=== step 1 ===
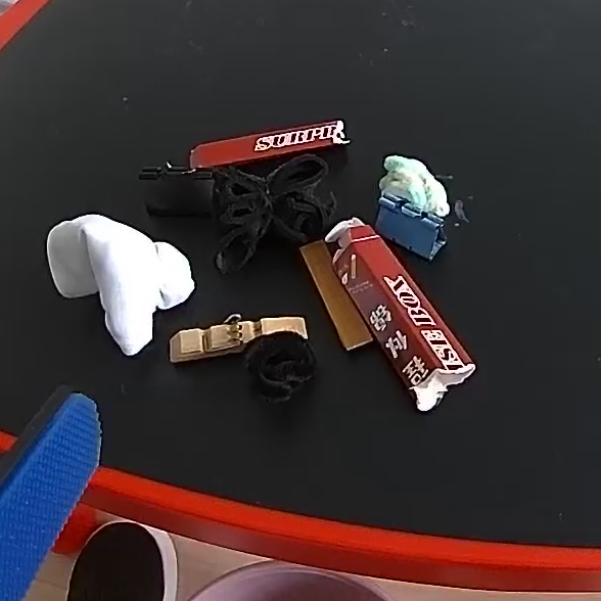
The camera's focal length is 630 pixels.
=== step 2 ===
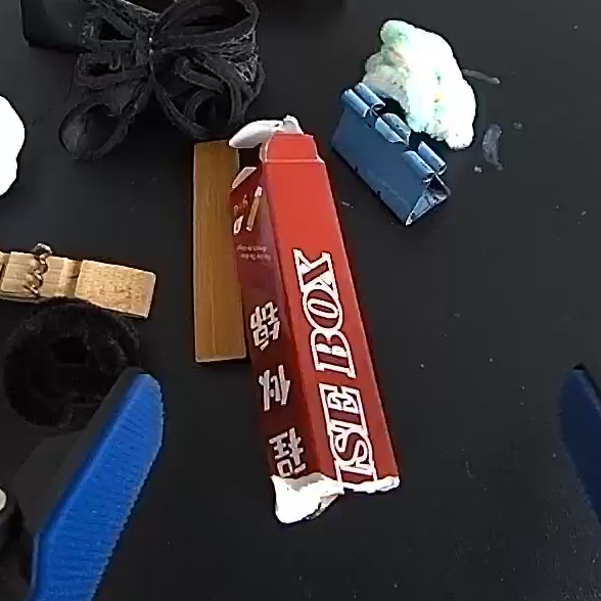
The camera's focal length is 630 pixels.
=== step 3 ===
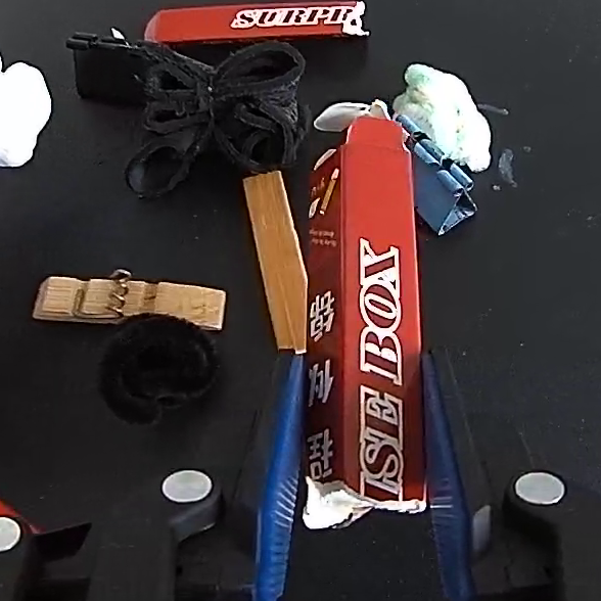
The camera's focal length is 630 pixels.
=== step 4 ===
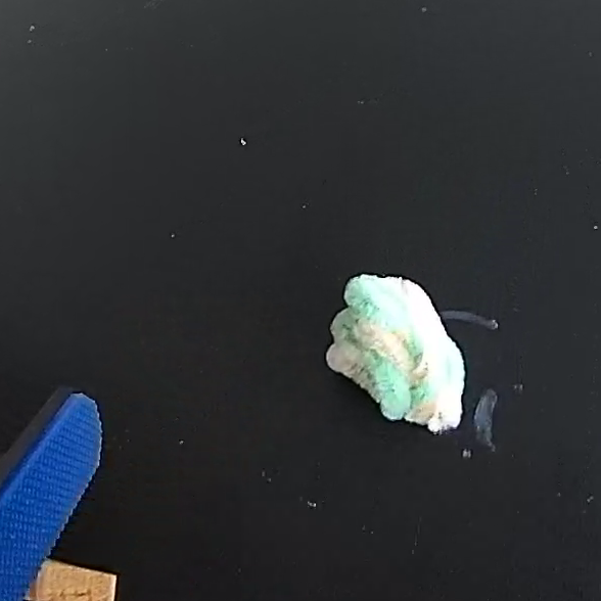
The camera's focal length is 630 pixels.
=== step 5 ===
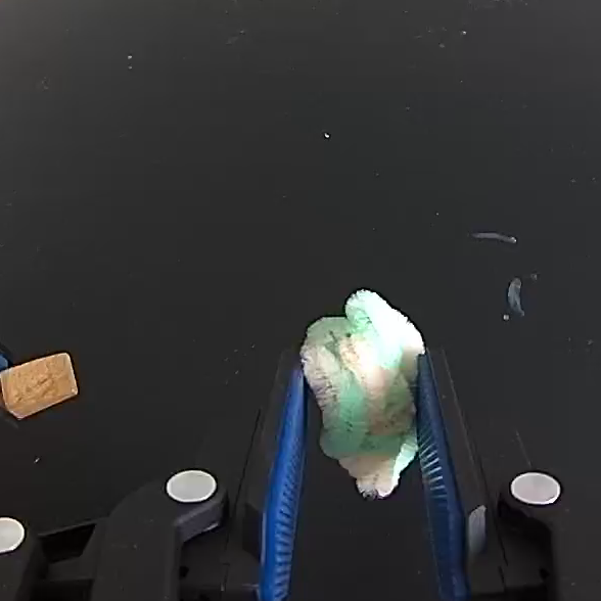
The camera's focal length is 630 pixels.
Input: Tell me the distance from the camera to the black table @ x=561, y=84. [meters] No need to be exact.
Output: The range from the camera to the black table @ x=561, y=84 is 0.28 m.
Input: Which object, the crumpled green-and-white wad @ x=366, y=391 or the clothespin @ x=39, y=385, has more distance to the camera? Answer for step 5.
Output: Comparing how far the crumpled green-and-white wad @ x=366, y=391 and the clothespin @ x=39, y=385 are from the camera, the farther is the clothespin.
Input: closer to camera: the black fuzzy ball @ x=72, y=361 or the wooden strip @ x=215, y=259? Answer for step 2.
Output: Of the wooden strip @ x=215, y=259 and the black fuzzy ball @ x=72, y=361, the one nearer the lens is the black fuzzy ball.
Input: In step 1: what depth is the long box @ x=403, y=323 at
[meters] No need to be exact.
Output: In camera coordinates, the long box @ x=403, y=323 has a depth of 0.24 m.
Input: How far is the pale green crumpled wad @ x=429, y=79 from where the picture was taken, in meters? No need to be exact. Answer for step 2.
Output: As far as I can tell, the pale green crumpled wad @ x=429, y=79 is 0.16 m from the camera.
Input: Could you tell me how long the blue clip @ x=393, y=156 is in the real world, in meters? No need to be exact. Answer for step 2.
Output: The real-world length of the blue clip @ x=393, y=156 comes to approximately 0.04 m.
